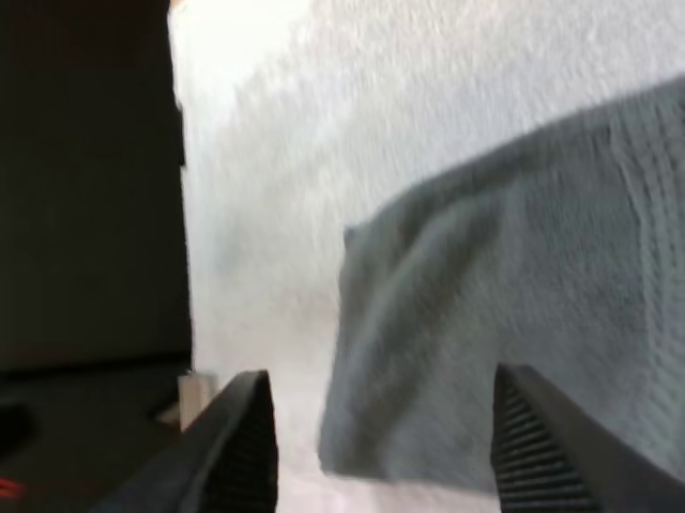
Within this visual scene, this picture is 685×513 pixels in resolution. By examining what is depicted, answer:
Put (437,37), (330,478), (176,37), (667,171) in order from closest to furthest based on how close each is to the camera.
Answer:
(667,171), (437,37), (330,478), (176,37)

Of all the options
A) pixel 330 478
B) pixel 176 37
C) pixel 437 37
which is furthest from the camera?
pixel 176 37

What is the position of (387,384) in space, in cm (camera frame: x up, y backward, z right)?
(-6.9, -38.2, 2.2)

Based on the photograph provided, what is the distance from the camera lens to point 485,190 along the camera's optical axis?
31.2cm

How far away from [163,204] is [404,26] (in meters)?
0.501

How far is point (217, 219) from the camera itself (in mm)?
645

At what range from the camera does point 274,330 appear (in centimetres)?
53.0

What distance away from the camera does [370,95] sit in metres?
0.410

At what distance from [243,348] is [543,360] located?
348 millimetres

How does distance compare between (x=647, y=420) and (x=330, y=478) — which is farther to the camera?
(x=330, y=478)

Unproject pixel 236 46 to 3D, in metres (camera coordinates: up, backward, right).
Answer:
(0.202, -0.600, -0.105)

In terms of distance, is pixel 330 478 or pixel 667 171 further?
pixel 330 478

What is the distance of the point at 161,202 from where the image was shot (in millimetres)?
809

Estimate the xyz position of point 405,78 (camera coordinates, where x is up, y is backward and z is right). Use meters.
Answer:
(0.109, -0.378, 0.032)

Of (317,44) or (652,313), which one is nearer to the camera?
(652,313)

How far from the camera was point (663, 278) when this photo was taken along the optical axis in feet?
0.785

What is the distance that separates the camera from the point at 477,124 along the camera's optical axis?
1.069 ft

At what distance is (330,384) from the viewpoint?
0.440m

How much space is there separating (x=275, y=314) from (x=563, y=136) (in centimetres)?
30.8

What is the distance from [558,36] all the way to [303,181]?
0.247 meters

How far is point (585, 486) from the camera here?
81 millimetres

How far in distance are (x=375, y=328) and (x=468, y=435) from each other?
84mm

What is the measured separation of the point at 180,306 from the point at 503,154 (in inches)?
20.55
